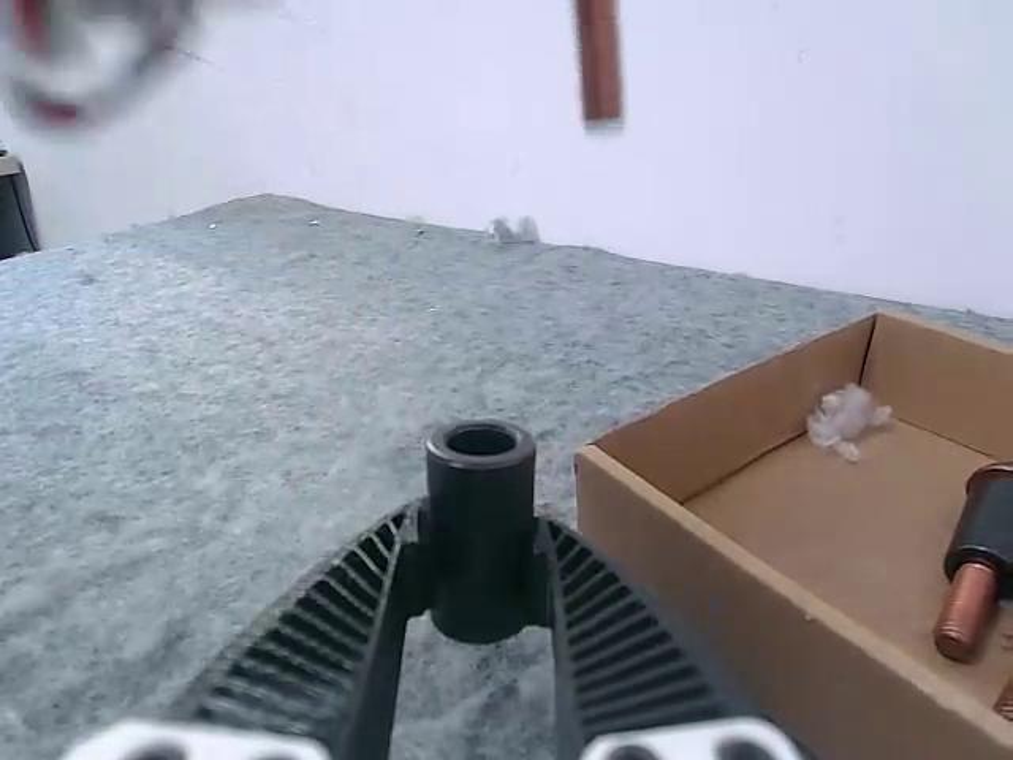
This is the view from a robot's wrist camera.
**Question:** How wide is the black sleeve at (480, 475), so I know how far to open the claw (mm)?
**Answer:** 18 mm

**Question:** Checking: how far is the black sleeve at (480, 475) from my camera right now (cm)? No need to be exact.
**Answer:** 11 cm

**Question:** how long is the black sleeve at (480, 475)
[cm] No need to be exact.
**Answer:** 4 cm

